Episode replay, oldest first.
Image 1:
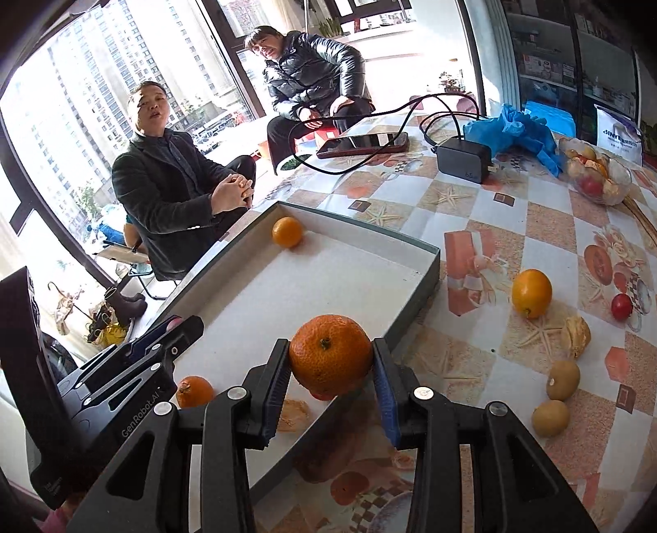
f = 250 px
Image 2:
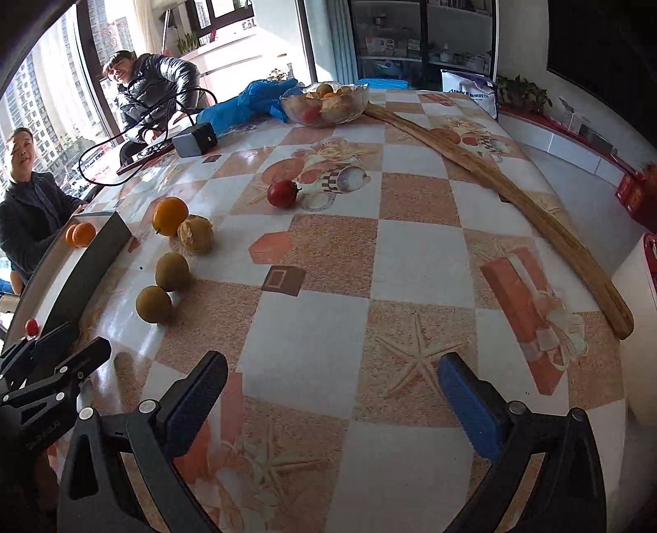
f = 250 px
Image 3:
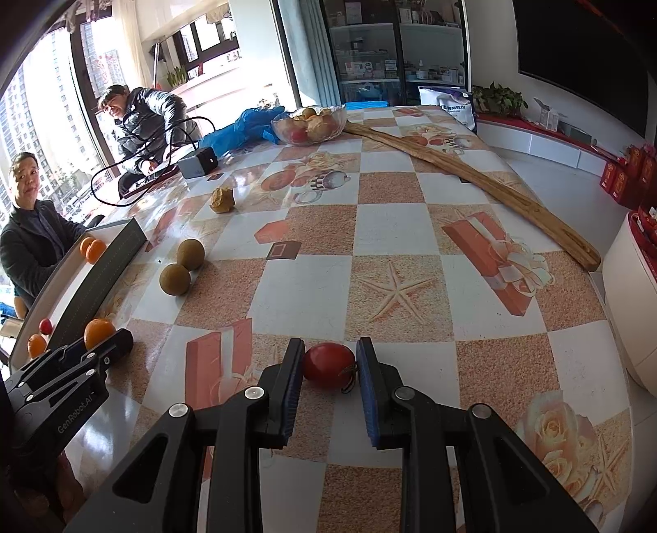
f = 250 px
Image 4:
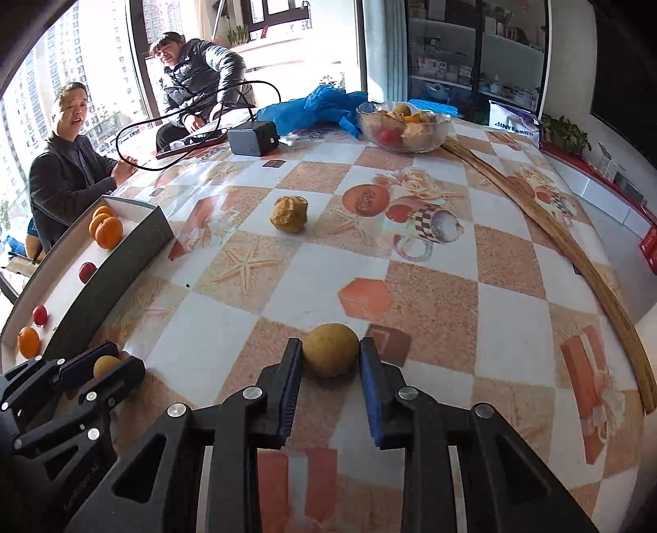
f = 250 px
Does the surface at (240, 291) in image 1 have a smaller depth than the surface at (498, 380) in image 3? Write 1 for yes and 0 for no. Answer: 0
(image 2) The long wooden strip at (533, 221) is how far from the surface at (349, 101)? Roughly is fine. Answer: approx. 248 mm
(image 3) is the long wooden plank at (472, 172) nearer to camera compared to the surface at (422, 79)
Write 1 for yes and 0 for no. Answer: 1
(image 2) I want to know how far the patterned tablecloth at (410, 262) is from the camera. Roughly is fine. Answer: approx. 151 mm
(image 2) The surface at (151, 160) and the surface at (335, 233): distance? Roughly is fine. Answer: approx. 448 mm
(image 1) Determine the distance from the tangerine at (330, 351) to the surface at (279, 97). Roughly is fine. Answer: approx. 1557 mm
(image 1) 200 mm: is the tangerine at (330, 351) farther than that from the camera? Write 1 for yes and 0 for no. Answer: 0
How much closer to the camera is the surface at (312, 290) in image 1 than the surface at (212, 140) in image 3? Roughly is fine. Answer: 141 mm
